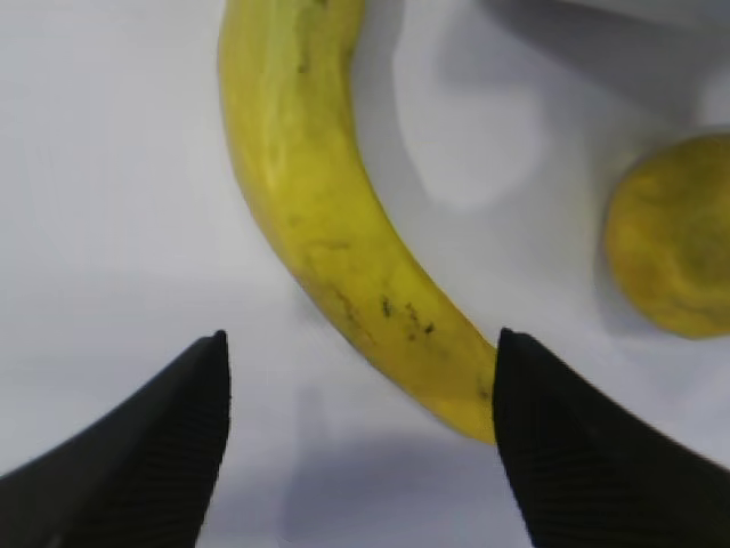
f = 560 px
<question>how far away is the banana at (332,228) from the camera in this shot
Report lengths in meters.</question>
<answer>0.152 meters</answer>
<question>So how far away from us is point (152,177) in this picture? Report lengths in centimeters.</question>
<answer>17.0 centimeters</answer>
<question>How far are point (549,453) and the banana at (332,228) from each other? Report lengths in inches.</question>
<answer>3.2 inches</answer>
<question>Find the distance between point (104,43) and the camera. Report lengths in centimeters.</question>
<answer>15.5 centimeters</answer>
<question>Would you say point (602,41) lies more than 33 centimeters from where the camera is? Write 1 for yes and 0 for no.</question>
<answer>0</answer>
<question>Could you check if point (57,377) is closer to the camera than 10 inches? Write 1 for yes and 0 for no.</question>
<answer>1</answer>
